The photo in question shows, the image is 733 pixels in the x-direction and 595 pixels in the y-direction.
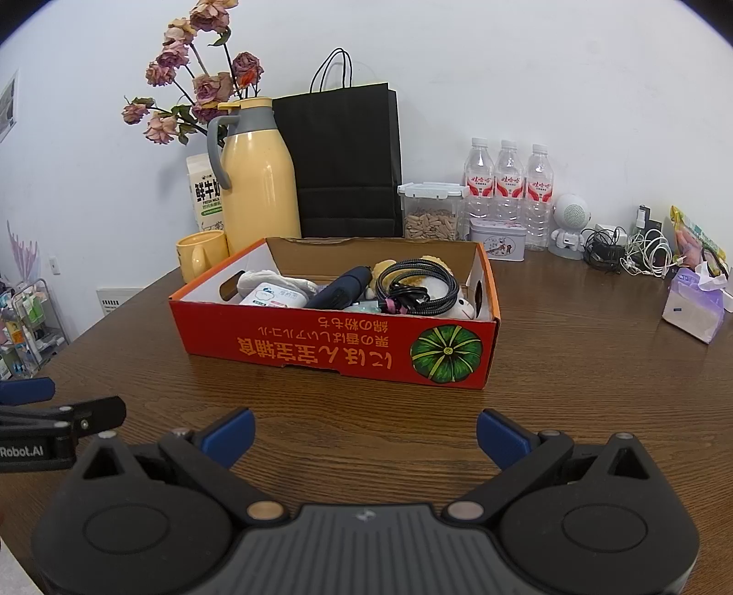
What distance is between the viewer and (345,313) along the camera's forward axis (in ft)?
0.91

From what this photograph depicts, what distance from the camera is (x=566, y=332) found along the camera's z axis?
0.36 metres

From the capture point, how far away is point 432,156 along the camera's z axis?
645 millimetres

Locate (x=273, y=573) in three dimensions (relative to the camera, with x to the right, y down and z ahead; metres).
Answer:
(-0.014, 0.036, 0.039)

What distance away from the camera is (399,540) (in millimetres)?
48

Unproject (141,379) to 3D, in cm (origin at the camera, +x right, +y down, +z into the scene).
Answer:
(-25.4, 5.6, 32.0)

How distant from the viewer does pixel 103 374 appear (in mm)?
328

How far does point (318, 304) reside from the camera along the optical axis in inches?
12.12

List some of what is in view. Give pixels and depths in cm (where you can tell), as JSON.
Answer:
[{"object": "dark blue case", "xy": [341, 286], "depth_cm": 32.1}, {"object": "red cardboard box", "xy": [330, 348], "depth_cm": 30.0}, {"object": "coiled black cable", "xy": [419, 284]}, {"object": "tissue pack", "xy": [694, 305]}, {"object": "white packet", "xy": [275, 295], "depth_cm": 35.7}, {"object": "yellow soft toy", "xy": [380, 269]}]

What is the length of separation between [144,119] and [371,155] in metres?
0.75

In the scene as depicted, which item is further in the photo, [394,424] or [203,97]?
[203,97]

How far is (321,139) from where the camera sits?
1.897 ft

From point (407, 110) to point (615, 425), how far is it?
673mm

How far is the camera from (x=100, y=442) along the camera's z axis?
2.58 inches

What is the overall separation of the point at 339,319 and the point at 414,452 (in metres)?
0.12

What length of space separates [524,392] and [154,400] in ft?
1.17

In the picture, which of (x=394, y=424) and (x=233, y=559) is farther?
(x=394, y=424)

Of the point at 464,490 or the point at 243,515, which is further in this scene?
the point at 464,490
